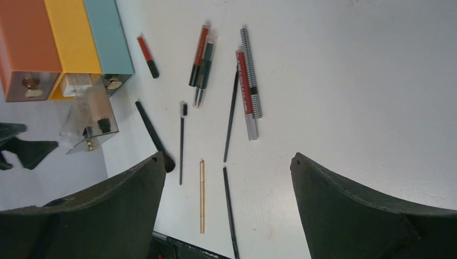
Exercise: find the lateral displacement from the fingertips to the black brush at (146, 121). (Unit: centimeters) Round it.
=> Maybe 19 cm left.
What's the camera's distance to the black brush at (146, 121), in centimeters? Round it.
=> The camera is 54 cm from the black brush at (146, 121).
